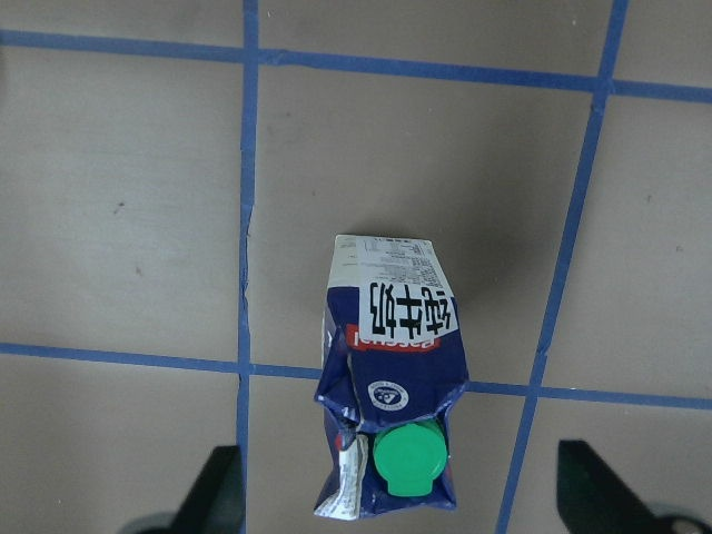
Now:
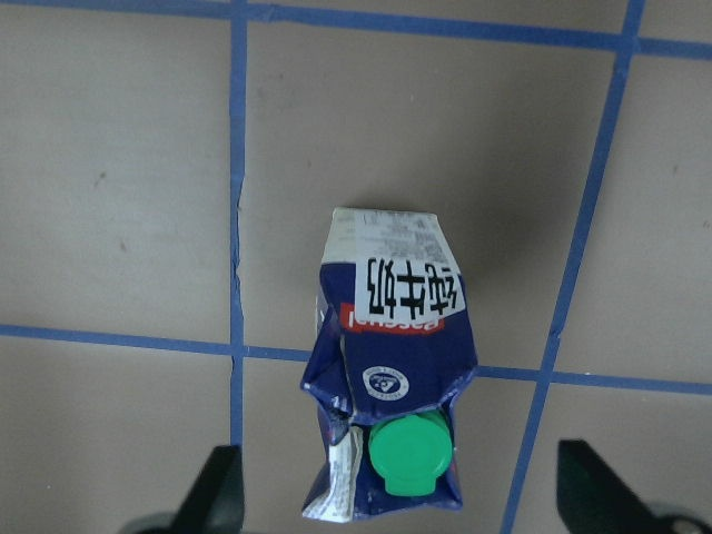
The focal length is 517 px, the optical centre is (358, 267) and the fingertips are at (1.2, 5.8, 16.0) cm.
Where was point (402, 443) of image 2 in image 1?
[403, 449]
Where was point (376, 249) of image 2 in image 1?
[377, 275]
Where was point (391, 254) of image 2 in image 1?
[390, 279]
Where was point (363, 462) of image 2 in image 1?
[368, 466]
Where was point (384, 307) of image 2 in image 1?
[385, 328]
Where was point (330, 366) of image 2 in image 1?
[340, 381]
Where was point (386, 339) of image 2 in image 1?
[388, 357]
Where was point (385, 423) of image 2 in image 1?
[388, 431]
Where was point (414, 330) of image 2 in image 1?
[412, 349]
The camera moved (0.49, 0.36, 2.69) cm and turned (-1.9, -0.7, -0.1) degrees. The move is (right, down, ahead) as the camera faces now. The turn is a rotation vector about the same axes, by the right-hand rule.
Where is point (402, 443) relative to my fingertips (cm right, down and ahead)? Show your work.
Same point in image 1: (403, 449)
Lens distortion: small
Corrected for the turn = (403, 449) rotated by (1.9, 0.7, 0.1) degrees = (409, 430)
Parallax in y = 430 - 443 = -13 px
Pixels from centre = 430 - 267 = 163 px
Depth = (focal length * move down - pixels from centre * move ahead) / parallax = (517 * 0.36 - 163 * 2.69) / (-13) = (186.12 - 438.47) / (-13) = -252.35 / (-13) = 19.4 cm
Right of the camera = (x - centre x) * depth / focal length = (402 - 358) * 19.4 / 517 = 1.7 cm
Down from the camera = (y - centre y) * depth / focal length = (443 - 267) * 19.4 / 517 = 6.6 cm
From the fingertips = (right, down, depth) - fingertips = (1.7, 6.6, 19.4) - (1.2, 5.8, 16.0) = (0.5, 0.8, 3.4) cm
Between the fingers? no
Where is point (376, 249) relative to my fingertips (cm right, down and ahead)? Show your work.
Same point in image 1: (377, 275)
Lens distortion: small
Corrected for the turn = (377, 275) rotated by (1.9, 0.7, 0.1) degrees = (383, 258)
Parallax in y = 258 - 249 = 9 px, too small to triangulate
Depth: about 27.2 cm
Right of the camera = (x - centre x) * depth / focal length = (376 - 358) * 27.2 / 517 = 0.9 cm
Down from the camera = (y - centre y) * depth / focal length = (249 - 267) * 27.2 / 517 = -0.9 cm
From the fingertips = (right, down, depth) - fingertips = (0.9, -0.9, 27.2) - (1.2, 5.8, 16.0) = (-0.3, -6.7, 11.2) cm
Between the fingers? no
